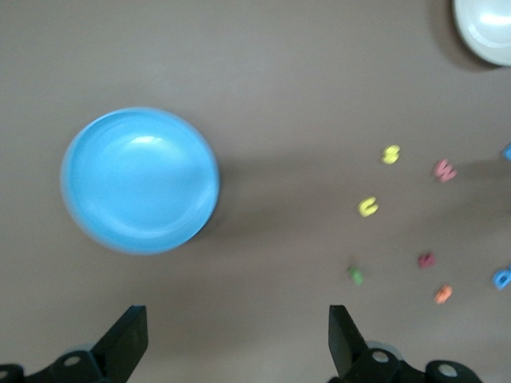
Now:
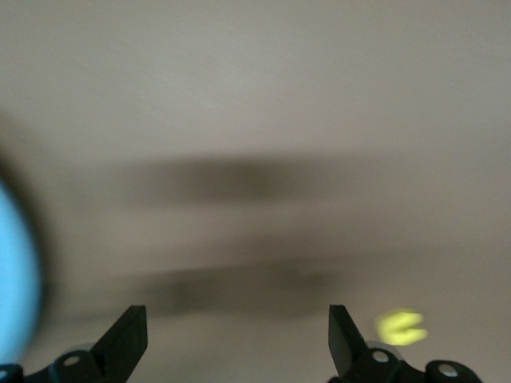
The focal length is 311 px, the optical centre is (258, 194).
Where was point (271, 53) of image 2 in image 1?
[307, 87]
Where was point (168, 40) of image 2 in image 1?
[266, 84]
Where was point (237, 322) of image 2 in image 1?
[296, 208]
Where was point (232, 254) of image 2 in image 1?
[293, 175]
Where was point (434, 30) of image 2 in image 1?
[374, 72]
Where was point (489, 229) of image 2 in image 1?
[406, 158]
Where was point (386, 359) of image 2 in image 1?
on the gripper
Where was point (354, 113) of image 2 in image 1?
[343, 110]
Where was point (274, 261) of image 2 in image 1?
[311, 178]
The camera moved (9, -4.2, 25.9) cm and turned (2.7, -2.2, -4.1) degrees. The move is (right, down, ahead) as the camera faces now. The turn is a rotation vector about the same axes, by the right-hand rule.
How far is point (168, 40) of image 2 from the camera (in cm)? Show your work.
In image 1: (266, 84)
Lens distortion: small
Without the rotation = (266, 84) rotated by (-2.7, 2.2, 4.1) degrees = (285, 101)
Parallax in x = 285 − 168 = 117 px
Pixels from centre = 285 − 258 = 27 px
Depth = (focal length × move right − pixels from centre × move ahead) ÷ parallax = (311 × 9 − 27 × 25.9) ÷ 117 = (2799 − 699.3) ÷ 117 = 2099.7 ÷ 117 = 17.9 cm
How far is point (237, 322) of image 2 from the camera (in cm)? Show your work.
In image 1: (296, 208)
Lens distortion: small
Without the rotation = (296, 208) rotated by (-2.7, 2.2, 4.1) degrees = (307, 226)
Parallax in y = 226 − 322 = -96 px
Pixels from centre = 226 − 194 = 32 px
Depth = (focal length × move down − pixels from centre × move ahead) ÷ parallax = (311 × (-4.2) − 32 × 25.9) ÷ (-96) = (-1306.2 − 828.8) ÷ (-96) = -2135 ÷ (-96) = 22.2 cm
